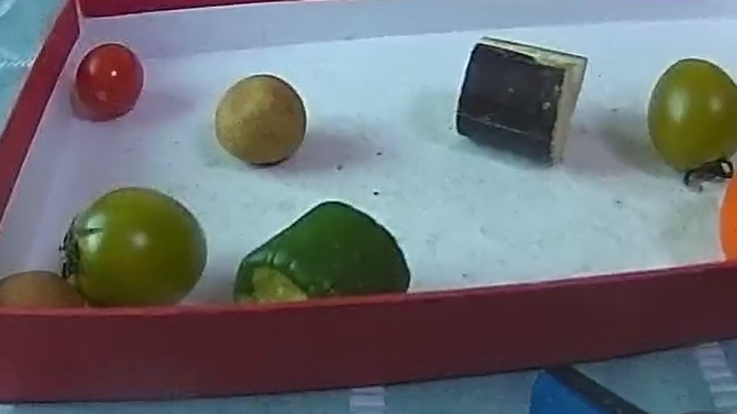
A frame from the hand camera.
Operator: To get to the red tray at column 463, row 346, must the green cucumber chunk at column 322, row 252 move right or left in the picture? Return JSON.
Robot: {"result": "right"}
Operator: What horizontal direction, left or right, takes the tan round fruit at column 262, row 120 to the red tray at column 463, row 346 in this picture? Return JSON.
Robot: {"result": "right"}
Operator: The red tray at column 463, row 346 doesn't move. Which direction in the frame, up or down, does the tan round fruit at column 262, row 120 have to travel to reach it? Return JSON.
Robot: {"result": "down"}
Operator: For moving the tan round fruit at column 262, row 120 to the green cucumber chunk at column 322, row 252, state the direction in the image: up or down. Return JSON.
Robot: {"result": "down"}
Operator: With the gripper camera view in mind, would the tan round fruit at column 262, row 120 be wider than 5 centimeters? Return JSON.
Robot: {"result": false}
